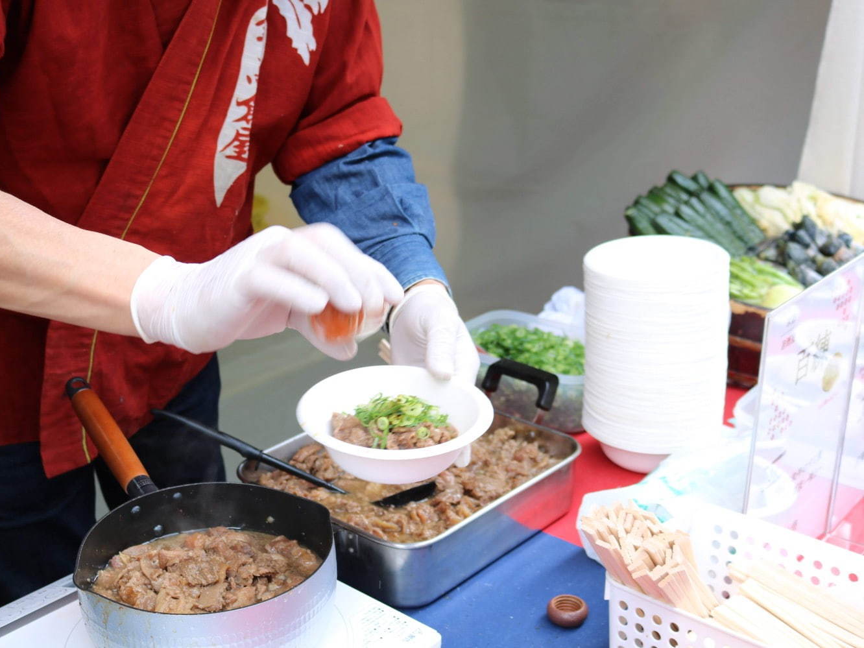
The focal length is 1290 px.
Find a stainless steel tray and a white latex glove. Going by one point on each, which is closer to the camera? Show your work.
Stainless steel tray: at (457, 541), depth ≈ 100.2 cm
White latex glove: at (261, 291), depth ≈ 87.9 cm
Comparison: 87.9 < 100.2
Answer: white latex glove
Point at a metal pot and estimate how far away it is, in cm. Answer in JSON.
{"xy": [186, 517], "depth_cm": 96.8}
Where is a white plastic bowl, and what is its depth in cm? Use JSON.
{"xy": [394, 384], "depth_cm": 106.5}
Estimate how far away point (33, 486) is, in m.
1.157
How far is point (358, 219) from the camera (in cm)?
119.0
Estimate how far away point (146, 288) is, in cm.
89.7
